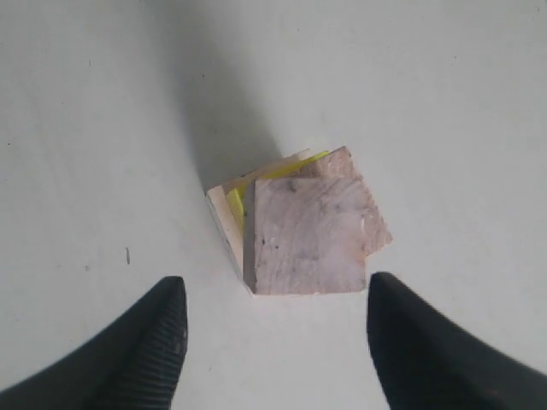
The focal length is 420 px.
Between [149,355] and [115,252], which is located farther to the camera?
[115,252]

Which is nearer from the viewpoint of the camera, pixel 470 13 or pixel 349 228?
pixel 349 228

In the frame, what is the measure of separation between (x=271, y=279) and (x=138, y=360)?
0.209 ft

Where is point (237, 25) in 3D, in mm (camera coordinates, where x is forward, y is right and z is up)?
(386, -32, 149)

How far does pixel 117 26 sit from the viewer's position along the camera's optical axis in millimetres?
368

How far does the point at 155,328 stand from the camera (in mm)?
92

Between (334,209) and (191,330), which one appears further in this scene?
(191,330)

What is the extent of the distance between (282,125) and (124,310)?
20.8cm

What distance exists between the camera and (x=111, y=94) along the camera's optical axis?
1.188ft

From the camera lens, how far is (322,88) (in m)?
0.39

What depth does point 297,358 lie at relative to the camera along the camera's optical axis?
36.5 cm

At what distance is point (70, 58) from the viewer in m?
0.36

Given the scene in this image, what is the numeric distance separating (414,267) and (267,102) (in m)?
0.20

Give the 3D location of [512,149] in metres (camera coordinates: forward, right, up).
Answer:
(0.420, 0.237, 0.038)

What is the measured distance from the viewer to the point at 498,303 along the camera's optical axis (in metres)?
0.40

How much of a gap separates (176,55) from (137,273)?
7.57 inches

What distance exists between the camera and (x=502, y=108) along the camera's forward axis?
42.3 cm

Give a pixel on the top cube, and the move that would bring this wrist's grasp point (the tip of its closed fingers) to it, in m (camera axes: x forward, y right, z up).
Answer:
(308, 235), offset (0.024, 0.011, 0.018)
